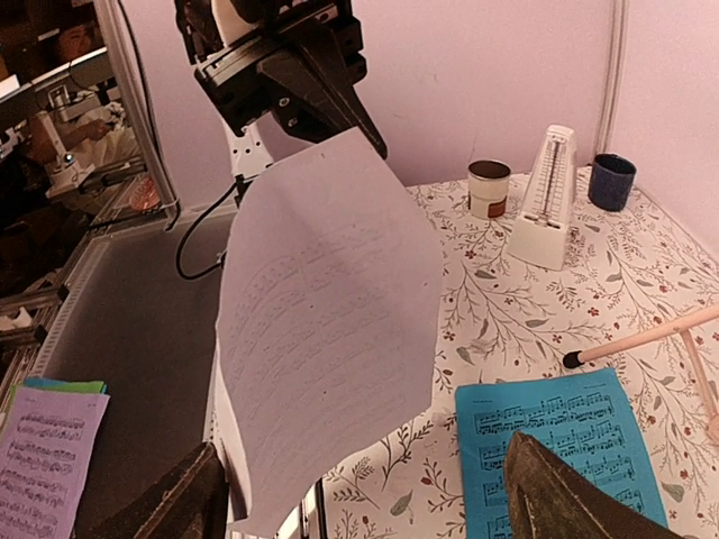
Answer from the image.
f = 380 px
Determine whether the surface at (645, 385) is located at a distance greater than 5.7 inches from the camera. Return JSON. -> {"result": true}
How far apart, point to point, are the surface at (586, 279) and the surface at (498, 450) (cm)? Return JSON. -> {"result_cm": 30.6}
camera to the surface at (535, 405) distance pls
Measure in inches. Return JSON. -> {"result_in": 14.6}
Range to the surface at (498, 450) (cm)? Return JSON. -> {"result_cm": 34.0}
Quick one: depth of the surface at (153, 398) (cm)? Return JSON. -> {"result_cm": 42.5}
